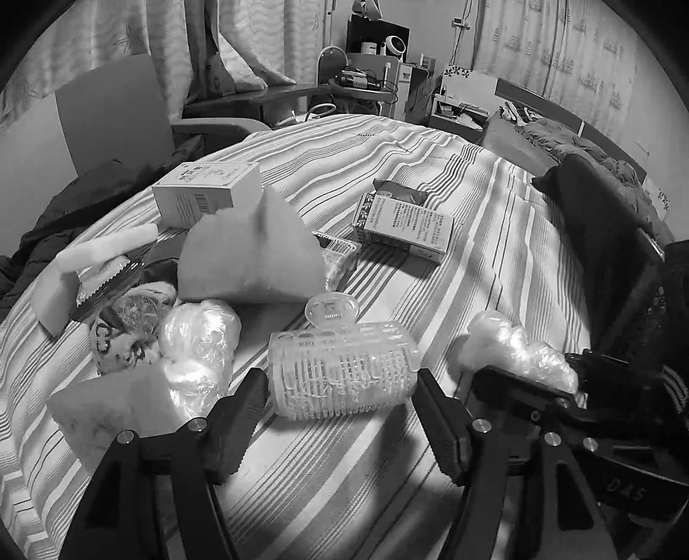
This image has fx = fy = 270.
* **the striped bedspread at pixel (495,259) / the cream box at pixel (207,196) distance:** 25.5cm
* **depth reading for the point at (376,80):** 126.7cm
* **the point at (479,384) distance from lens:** 11.2cm
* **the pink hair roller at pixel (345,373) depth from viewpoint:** 10.4cm
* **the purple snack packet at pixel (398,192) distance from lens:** 21.8cm
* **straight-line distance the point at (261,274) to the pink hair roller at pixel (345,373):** 5.4cm
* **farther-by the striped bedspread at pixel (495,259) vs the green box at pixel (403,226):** 3.0cm
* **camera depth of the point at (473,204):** 27.0cm
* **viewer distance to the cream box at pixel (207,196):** 18.7cm
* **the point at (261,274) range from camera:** 10.9cm
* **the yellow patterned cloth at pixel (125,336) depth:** 9.6cm
